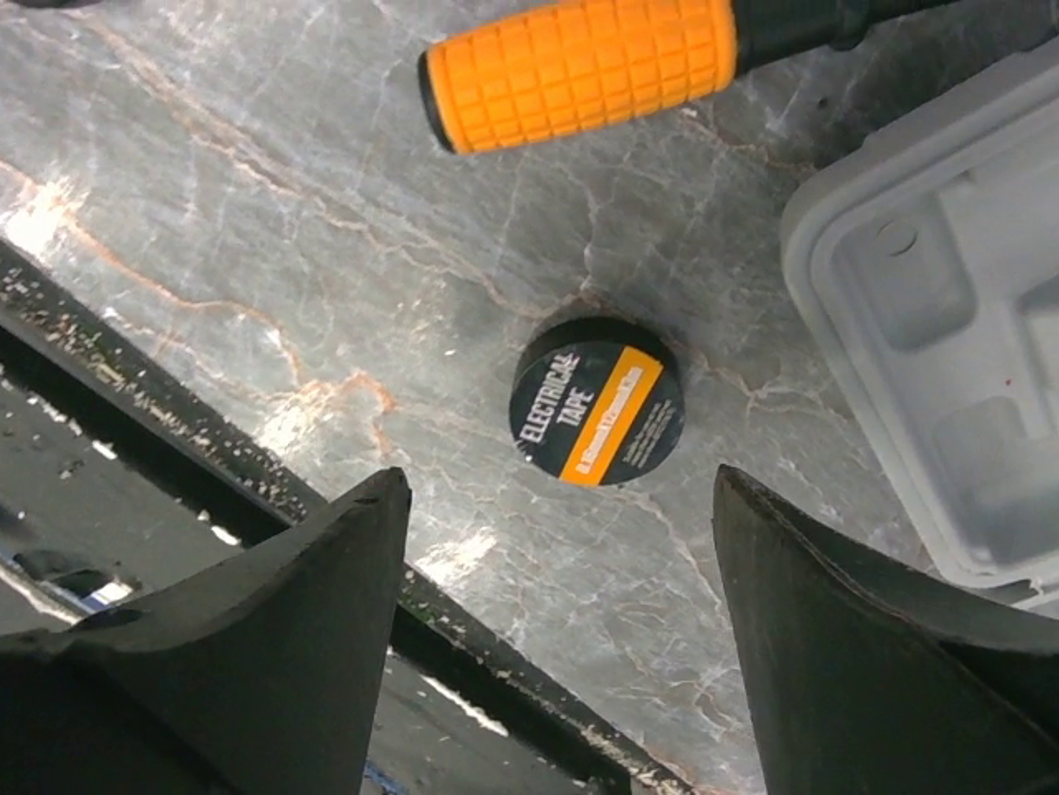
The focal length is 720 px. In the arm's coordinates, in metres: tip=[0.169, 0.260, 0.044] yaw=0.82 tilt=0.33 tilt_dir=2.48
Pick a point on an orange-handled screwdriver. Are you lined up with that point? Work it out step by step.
Orange-handled screwdriver: pixel (581, 65)
Spot straight below the gripper: (564, 414)
Offset right in the image ≈ 0.004 m
Offset up in the image ≈ 0.078 m
Image right, in the arm's axes = (cos(yaw), sin(yaw)) = (cos(0.82), sin(0.82)) = (0.682, 0.731)
Image up, in the arm's axes = (-sin(yaw), cos(yaw)) = (-0.731, 0.682)
Move = offset right × image right + offset up × image up = 0.004 × (0.682, 0.731) + 0.078 × (-0.731, 0.682) = (-0.054, 0.056) m
Goal = tip + move = (0.169, 0.260) + (-0.054, 0.056) = (0.115, 0.316) m
Distance to move = √((-0.054)² + 0.056²) = 0.078 m
Lined up (within 0.02 m)? 0.078 ≥ 0.02, so no
